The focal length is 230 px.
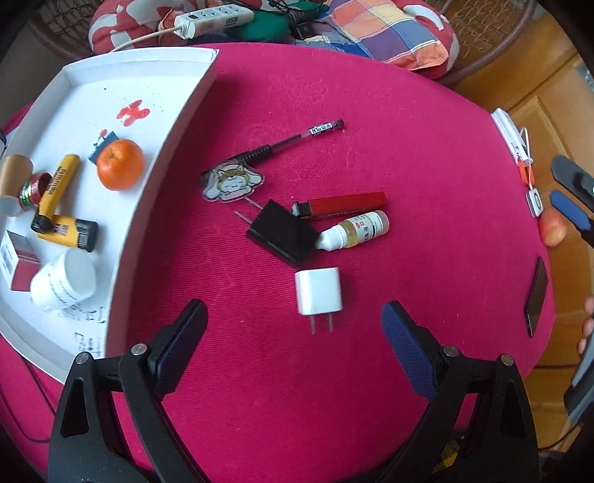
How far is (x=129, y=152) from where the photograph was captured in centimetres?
12.4

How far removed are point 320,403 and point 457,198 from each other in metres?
0.265

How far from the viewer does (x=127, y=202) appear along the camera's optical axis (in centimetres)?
14.2

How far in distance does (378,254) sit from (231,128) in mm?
167

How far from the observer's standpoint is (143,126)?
158 mm

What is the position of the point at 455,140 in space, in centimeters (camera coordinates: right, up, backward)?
(24.3, 15.4, -25.6)

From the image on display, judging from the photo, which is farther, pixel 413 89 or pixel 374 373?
pixel 413 89

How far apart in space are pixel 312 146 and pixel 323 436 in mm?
251

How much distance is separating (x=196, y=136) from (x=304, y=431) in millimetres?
260

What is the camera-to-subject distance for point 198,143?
0.552 ft

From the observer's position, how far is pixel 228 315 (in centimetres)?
14.6

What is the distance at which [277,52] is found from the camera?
0.721 feet

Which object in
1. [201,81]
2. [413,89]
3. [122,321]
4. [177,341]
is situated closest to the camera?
[177,341]

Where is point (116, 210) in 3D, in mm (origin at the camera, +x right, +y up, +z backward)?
(-139, 25, -138)

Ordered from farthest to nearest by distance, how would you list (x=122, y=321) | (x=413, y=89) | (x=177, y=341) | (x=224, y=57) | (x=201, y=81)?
(x=413, y=89) > (x=224, y=57) > (x=201, y=81) > (x=122, y=321) > (x=177, y=341)

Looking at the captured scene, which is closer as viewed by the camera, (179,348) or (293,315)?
(179,348)

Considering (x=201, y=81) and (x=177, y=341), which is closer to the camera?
(x=177, y=341)

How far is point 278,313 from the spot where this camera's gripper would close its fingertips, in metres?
0.030

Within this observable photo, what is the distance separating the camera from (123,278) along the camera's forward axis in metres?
0.111

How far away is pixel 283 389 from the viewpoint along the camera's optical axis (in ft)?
0.463

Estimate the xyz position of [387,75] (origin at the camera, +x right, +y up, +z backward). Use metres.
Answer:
(0.141, 0.251, -0.256)

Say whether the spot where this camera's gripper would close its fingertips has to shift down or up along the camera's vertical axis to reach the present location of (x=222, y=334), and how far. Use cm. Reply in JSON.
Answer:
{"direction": "down", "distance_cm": 2.8}

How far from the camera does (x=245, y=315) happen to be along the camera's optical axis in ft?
0.487

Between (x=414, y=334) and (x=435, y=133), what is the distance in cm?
29.0

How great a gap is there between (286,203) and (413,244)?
4.77 inches

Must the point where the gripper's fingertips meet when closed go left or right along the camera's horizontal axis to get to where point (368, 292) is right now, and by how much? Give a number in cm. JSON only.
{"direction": "right", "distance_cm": 5.9}

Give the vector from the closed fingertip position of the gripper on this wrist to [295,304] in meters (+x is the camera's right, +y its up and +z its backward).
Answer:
(0.001, -0.009, -0.028)
